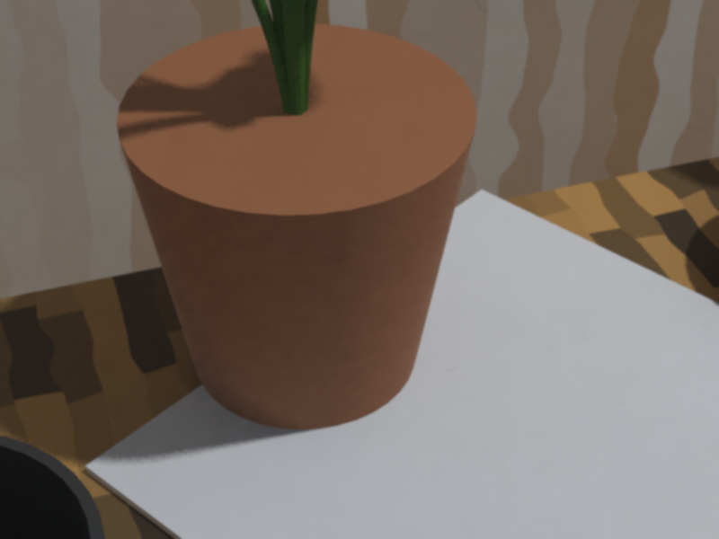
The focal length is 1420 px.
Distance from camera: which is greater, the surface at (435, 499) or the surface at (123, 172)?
the surface at (123, 172)

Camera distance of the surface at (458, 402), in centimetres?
roughly 49 centimeters

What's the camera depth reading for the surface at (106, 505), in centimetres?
roughly 45 centimeters

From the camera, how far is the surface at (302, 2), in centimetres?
roughly 42 centimeters

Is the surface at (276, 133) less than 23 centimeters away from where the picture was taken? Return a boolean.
false

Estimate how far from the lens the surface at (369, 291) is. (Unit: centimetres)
roughly 43 centimeters

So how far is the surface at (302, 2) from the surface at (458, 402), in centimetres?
roughly 15 centimeters

